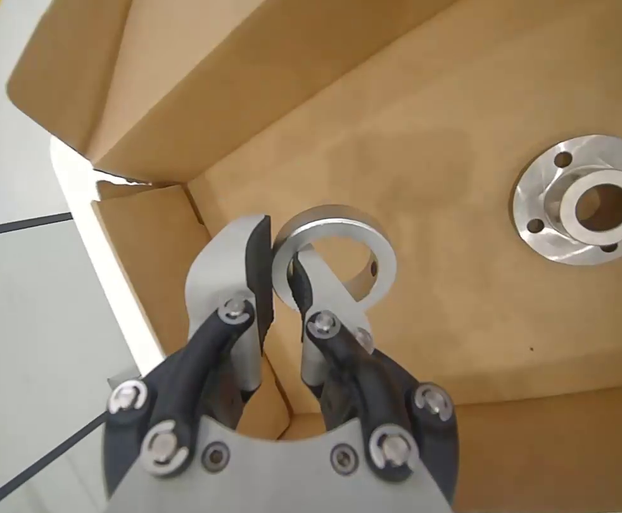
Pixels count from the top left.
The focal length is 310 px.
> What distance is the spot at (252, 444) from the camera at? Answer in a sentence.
The spot at (252, 444) sits 6.1 centimetres from the camera.
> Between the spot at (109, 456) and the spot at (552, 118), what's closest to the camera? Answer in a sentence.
Looking at the spot at (109, 456) and the spot at (552, 118), the camera sits closer to the spot at (109, 456).
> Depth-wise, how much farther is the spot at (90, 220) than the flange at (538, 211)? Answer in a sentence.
From the viewpoint, the spot at (90, 220) is farther than the flange at (538, 211) by approximately 15.4 centimetres.
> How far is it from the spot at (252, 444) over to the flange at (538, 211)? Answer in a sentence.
The real-world distance between the spot at (252, 444) and the flange at (538, 211) is approximately 15.0 centimetres.
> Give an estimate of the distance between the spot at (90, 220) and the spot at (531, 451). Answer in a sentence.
The direct distance between the spot at (90, 220) and the spot at (531, 451) works out to 39.0 centimetres.
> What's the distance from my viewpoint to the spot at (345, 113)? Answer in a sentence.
Relative to the camera, the spot at (345, 113) sits at a depth of 16.8 centimetres.
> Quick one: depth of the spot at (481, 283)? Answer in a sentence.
Judging by eye, the spot at (481, 283) is 16.5 centimetres from the camera.
